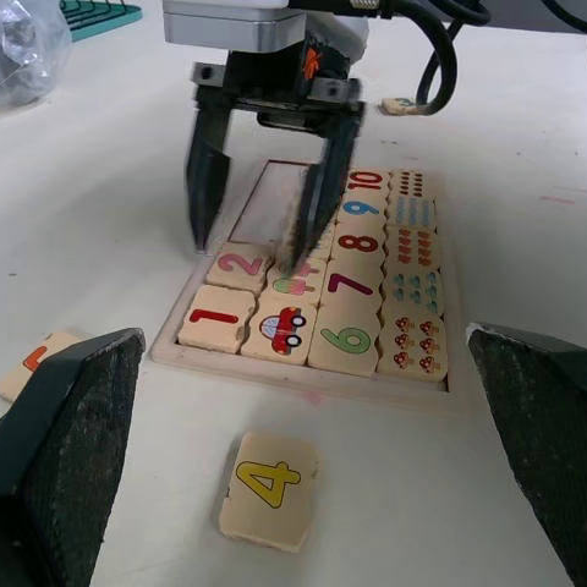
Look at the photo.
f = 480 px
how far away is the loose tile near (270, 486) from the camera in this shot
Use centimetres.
15.5 centimetres.
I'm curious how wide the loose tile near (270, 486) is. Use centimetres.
2.7 centimetres.
